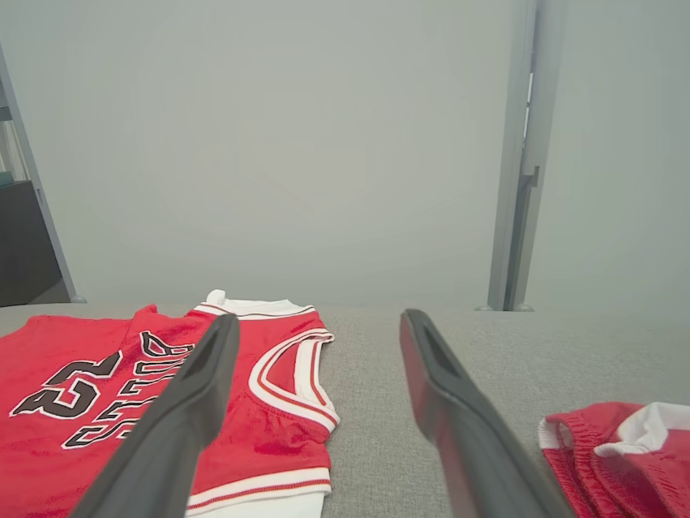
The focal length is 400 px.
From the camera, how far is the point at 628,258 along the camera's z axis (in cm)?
73.1

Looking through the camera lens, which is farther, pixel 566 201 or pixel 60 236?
pixel 60 236

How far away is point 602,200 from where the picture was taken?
710 millimetres

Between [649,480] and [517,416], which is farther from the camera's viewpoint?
[517,416]

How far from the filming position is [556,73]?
0.667m

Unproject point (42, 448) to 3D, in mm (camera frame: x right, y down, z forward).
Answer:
(-232, 145, 275)

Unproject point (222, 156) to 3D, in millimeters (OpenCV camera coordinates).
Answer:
(-240, -199, 776)

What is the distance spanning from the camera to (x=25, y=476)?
252 millimetres

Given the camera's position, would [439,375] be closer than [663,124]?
Yes

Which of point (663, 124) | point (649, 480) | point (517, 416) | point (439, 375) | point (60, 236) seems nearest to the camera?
point (439, 375)

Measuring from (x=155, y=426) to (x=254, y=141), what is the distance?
2.461 feet

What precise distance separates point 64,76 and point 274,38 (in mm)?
435

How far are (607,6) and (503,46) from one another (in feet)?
0.488

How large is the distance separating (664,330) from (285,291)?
0.624 m

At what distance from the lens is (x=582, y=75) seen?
659 millimetres

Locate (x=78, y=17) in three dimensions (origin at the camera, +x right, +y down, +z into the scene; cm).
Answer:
(-49.7, -45.1, 72.3)

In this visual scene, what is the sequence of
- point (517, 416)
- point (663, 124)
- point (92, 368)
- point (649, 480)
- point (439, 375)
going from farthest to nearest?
point (663, 124) → point (92, 368) → point (517, 416) → point (649, 480) → point (439, 375)

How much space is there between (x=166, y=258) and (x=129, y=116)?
0.972ft

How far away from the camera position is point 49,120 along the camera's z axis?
795 mm

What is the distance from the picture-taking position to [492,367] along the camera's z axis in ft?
1.222

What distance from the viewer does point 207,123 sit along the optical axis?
759 millimetres

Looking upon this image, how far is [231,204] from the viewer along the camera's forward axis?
2.646 ft

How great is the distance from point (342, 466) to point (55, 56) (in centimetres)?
91.9
